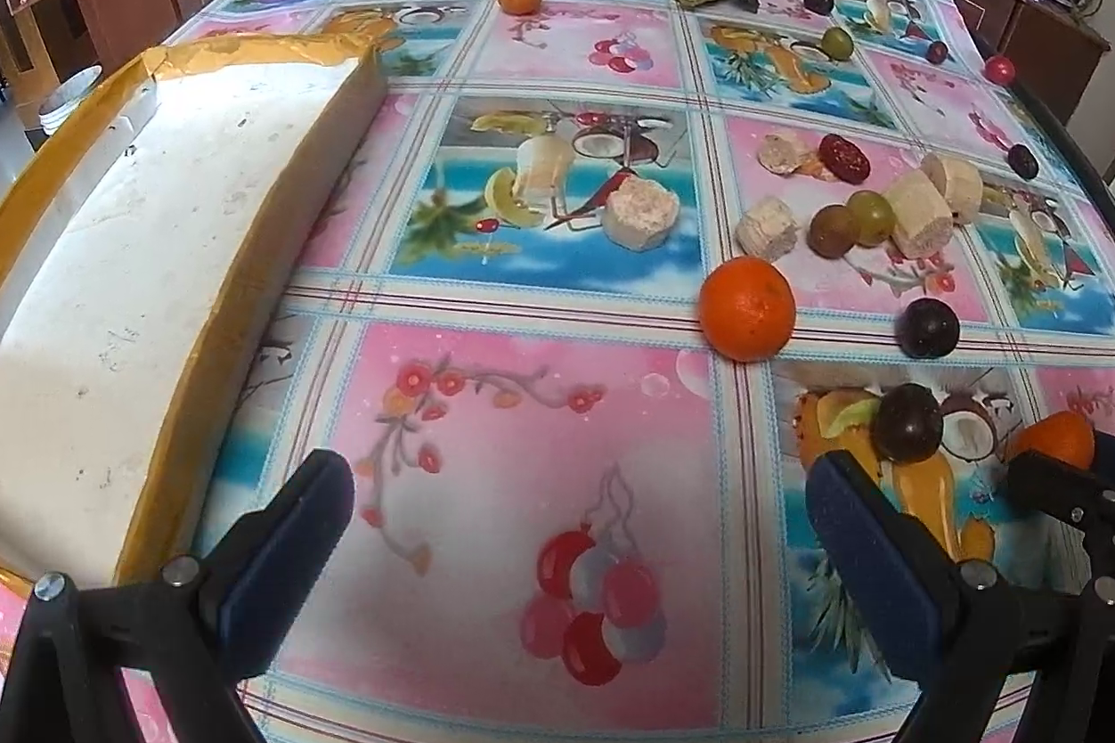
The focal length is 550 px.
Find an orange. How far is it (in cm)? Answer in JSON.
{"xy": [746, 298], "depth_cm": 16.9}
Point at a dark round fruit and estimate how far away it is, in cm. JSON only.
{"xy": [909, 415], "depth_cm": 15.2}
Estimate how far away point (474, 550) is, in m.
0.142
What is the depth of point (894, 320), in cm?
20.0
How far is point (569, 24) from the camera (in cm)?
34.5
